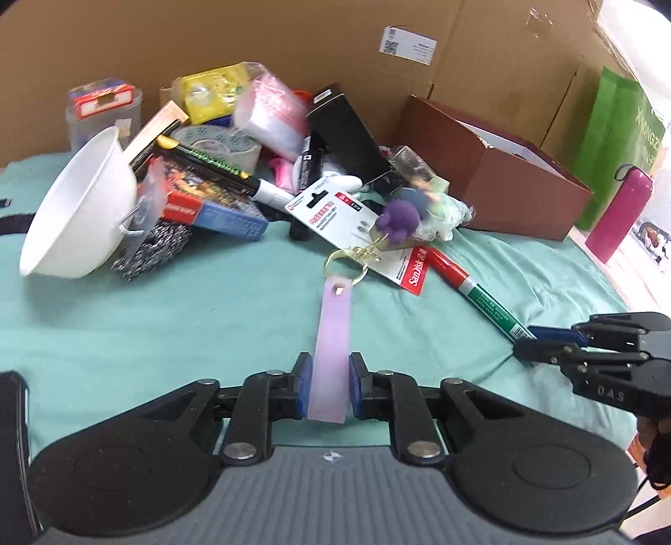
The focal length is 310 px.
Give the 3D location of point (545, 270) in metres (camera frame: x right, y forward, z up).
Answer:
(0.267, 0.320, 0.017)

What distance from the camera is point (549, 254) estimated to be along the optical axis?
1.165 ft

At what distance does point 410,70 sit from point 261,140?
24.3 centimetres

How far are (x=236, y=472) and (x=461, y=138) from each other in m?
0.349

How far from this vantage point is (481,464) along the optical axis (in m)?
0.051

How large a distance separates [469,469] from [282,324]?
0.489 feet

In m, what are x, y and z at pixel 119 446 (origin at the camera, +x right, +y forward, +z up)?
(-0.048, 0.052, -0.037)

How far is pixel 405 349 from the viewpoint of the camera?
0.638 ft

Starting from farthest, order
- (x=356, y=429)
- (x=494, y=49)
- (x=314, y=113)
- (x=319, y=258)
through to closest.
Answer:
(x=494, y=49)
(x=314, y=113)
(x=319, y=258)
(x=356, y=429)

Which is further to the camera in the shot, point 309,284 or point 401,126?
point 401,126

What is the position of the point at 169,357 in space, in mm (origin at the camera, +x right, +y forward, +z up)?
(-88, 152, -41)

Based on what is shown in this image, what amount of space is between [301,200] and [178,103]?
0.634 ft

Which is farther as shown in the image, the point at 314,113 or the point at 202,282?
the point at 314,113

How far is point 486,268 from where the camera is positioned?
0.292m

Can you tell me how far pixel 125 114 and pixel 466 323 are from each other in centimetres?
36.4

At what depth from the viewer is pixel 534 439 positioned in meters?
0.054

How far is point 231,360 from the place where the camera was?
162 mm

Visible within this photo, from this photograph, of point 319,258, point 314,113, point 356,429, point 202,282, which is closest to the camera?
point 356,429

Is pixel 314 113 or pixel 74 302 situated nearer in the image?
pixel 74 302

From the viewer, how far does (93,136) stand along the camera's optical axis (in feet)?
0.685

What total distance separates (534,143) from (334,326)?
0.621 metres

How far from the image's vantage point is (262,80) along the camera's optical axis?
25.8 cm

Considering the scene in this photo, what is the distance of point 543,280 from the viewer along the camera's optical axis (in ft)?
0.997
